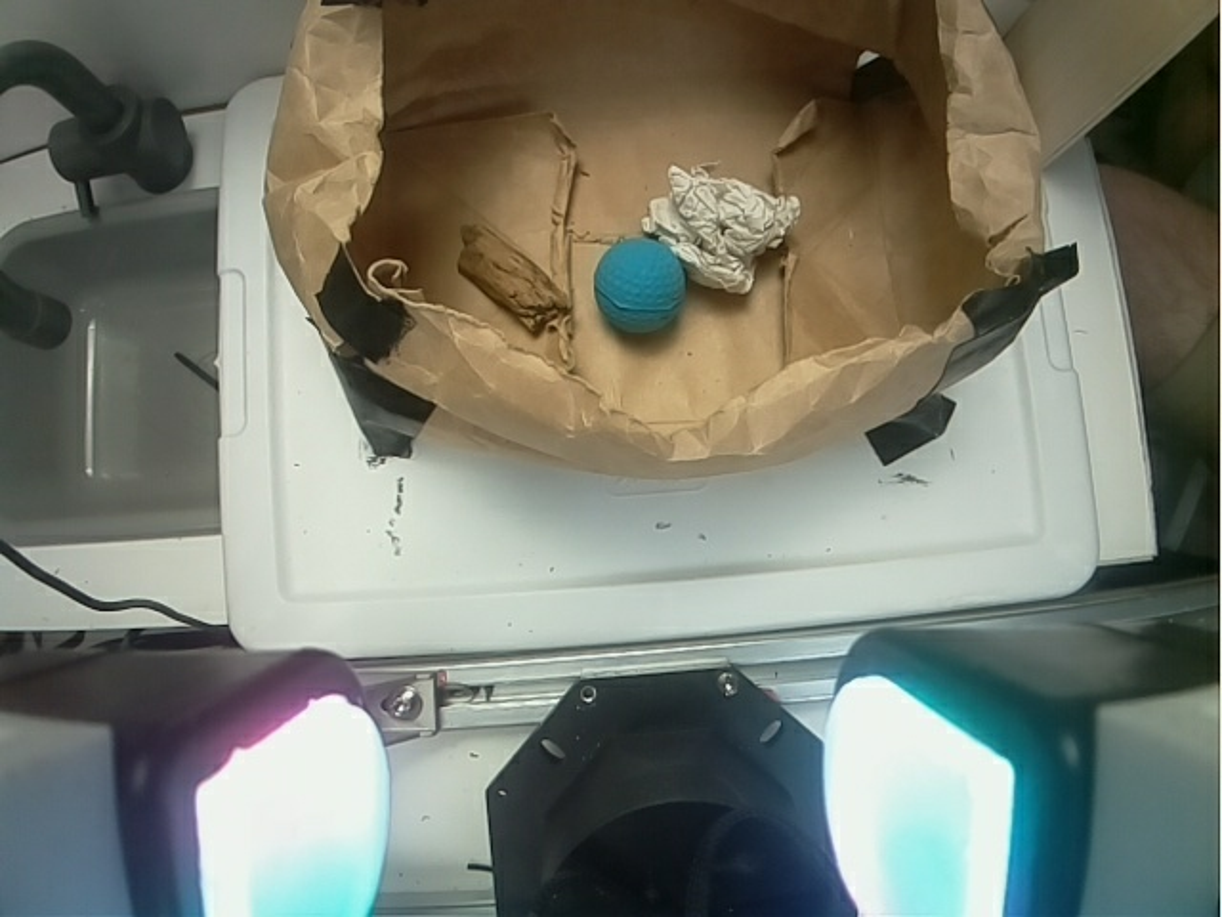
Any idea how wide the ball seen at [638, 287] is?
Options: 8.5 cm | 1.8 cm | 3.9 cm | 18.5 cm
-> 3.9 cm
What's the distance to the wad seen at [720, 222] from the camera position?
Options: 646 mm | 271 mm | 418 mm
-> 271 mm
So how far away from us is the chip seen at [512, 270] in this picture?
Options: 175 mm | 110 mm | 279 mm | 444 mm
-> 279 mm
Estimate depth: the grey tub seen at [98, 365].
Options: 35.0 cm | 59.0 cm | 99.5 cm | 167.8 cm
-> 35.0 cm
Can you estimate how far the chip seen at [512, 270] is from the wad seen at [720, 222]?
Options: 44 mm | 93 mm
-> 93 mm
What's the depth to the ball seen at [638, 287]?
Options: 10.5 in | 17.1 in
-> 10.5 in
